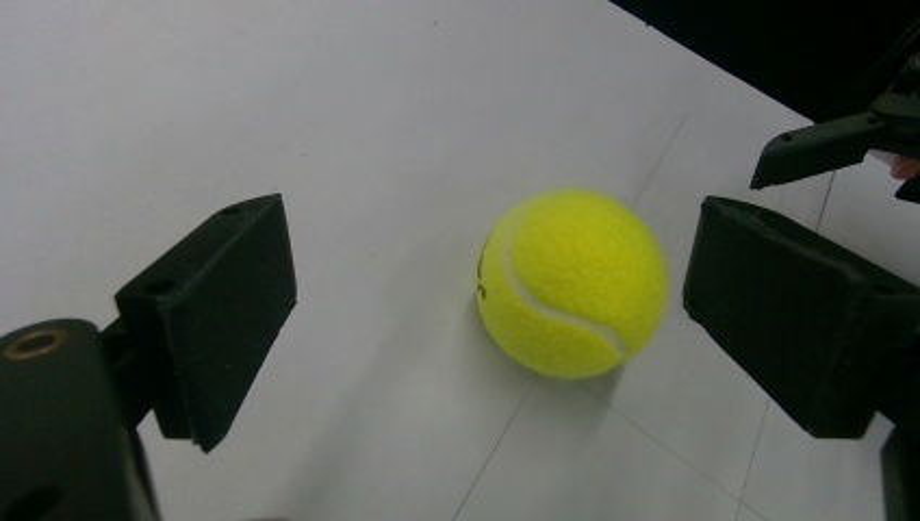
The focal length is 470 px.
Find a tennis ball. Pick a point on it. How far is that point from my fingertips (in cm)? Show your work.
Where the fingertips would meet: pixel (480, 240), depth: about 10.8 cm
Tennis ball: pixel (573, 270), depth: about 14.1 cm
Forward = object depth - fingertip depth = 14.1 - 10.8 = 3.3 cm
Right of the fingertips: about 2.9 cm
Down from the fingertips: about 0.7 cm
Total distance = sqrt(forward^2 + right^2 + down^2) = sqrt(3.3^2 + 2.9^2 + 0.7^2) = 4.4 cm
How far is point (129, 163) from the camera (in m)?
0.190
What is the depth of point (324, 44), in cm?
24.4
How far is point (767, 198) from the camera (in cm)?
26.4
